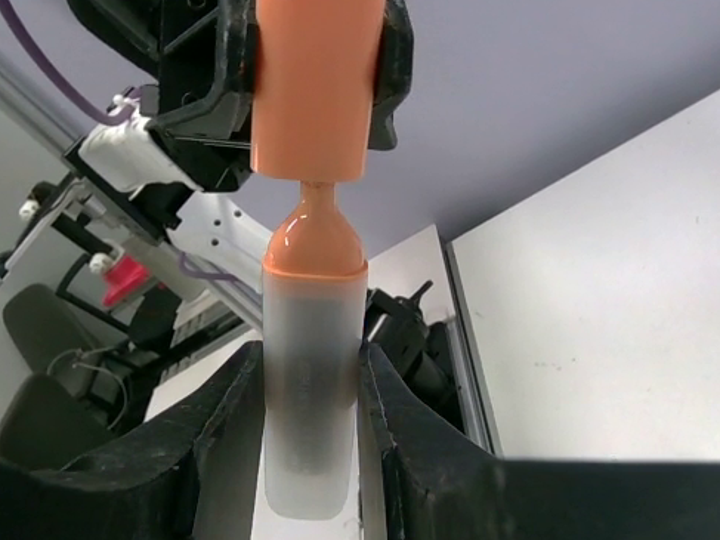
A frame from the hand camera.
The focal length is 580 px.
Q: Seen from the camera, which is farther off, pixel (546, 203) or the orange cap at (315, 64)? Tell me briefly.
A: Pixel (546, 203).
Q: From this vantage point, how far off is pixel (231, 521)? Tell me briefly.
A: It's roughly 95 millimeters from the lens.
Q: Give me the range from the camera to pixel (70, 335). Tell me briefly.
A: The depth is 2616 millimeters.
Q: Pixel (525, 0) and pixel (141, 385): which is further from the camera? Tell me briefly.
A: Probably pixel (141, 385).
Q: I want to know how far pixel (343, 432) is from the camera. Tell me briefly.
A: Pixel (343, 432) sits about 150 millimeters away.
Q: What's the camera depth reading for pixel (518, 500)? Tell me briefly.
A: Estimated at 33 millimeters.
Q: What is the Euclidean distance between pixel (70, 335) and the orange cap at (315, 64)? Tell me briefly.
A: My estimate is 2861 millimeters.
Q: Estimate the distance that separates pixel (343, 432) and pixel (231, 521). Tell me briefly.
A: I get 58 millimeters.
